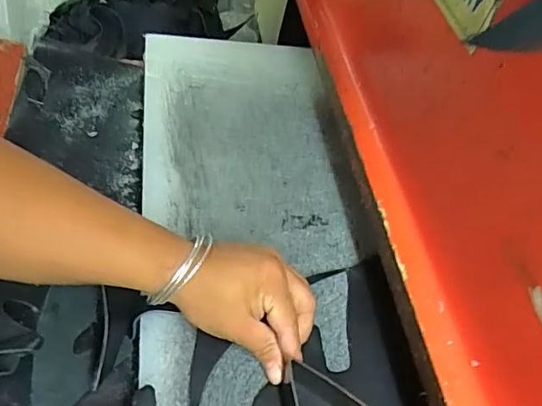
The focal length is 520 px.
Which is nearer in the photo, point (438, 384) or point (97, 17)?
point (438, 384)

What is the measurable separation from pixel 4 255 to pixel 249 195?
229mm

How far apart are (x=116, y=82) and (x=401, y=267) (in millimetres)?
392

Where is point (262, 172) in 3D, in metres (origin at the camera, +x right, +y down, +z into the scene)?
(-0.009, -0.032, 0.530)

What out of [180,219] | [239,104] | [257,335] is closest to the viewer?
[257,335]

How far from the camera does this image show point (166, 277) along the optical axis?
14.77 inches

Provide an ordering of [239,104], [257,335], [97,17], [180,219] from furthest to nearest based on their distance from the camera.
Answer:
[97,17], [239,104], [180,219], [257,335]

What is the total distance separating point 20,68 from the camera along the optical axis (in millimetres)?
554

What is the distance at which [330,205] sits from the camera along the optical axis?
0.52 meters

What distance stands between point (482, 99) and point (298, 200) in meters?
0.21

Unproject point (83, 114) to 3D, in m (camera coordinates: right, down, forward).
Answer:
(-0.203, -0.096, 0.562)

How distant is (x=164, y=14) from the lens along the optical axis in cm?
79.5

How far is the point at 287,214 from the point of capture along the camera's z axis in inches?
19.80

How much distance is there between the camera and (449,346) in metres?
0.37

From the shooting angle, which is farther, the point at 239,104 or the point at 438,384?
the point at 239,104

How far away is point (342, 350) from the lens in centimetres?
42.6

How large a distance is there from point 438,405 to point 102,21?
0.70 meters

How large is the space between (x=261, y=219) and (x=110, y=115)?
217mm

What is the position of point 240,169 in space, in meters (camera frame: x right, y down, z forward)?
(-0.031, -0.034, 0.521)

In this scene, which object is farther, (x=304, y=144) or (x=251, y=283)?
(x=304, y=144)

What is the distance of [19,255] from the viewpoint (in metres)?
0.34

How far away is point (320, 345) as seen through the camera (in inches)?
16.78

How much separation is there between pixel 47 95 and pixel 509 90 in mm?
455
